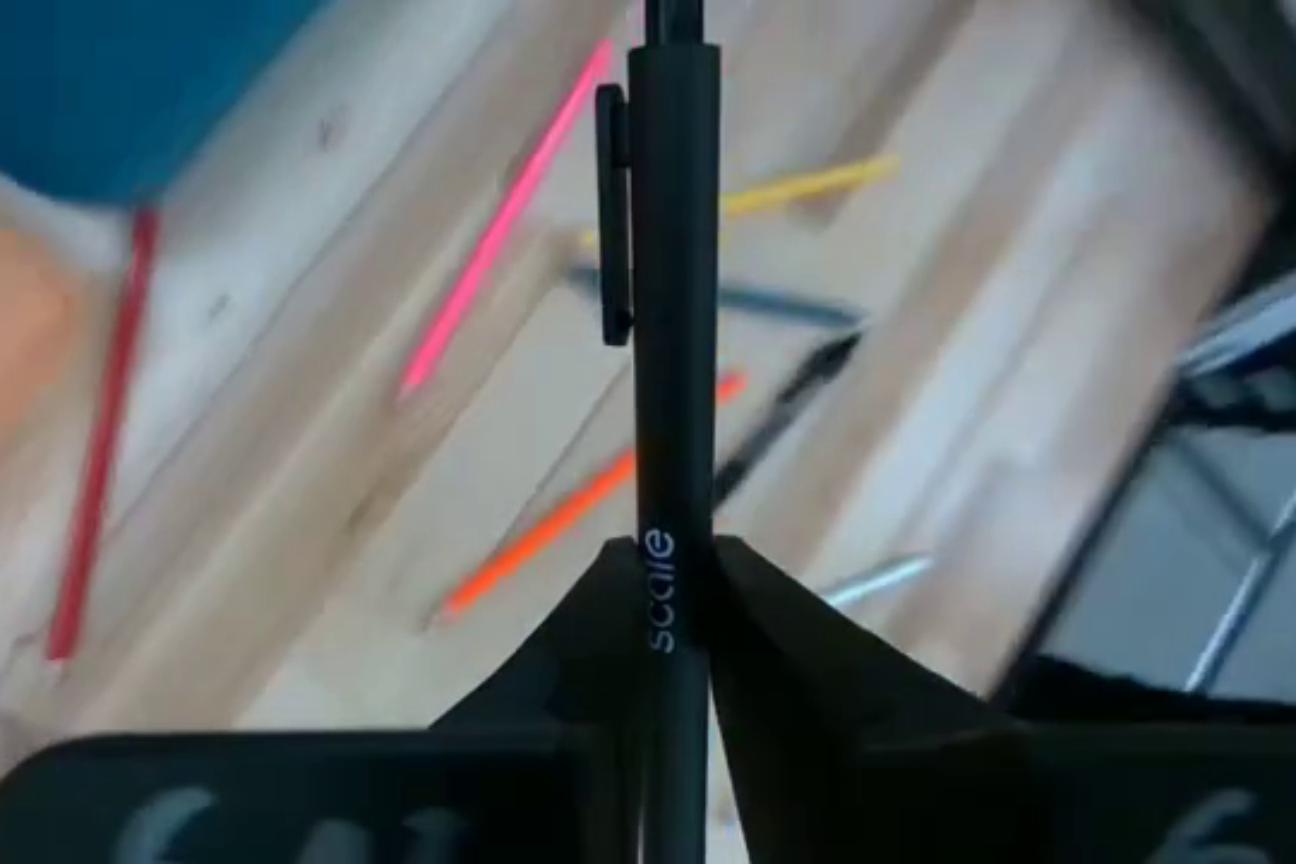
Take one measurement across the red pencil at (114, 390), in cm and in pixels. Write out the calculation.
Real size ≈ 16.4 cm
Edge pixels: (58, 661), (152, 210)
Apparent size = sqrt((152 - 58)^2 + (661 - 210)^2) = 461 px
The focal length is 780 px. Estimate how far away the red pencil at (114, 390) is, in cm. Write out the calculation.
Distance from the camera = focal length * real size / apparent size = 780 * 16.4 / 461 = 27.7 cm
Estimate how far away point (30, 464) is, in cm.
26.7
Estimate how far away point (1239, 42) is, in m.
0.434
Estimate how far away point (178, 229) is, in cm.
27.6
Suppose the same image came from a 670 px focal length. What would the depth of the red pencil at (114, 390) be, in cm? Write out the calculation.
Distance from the camera = focal length * real size / apparent size = 670 * 16.4 / 461 = 23.8 cm
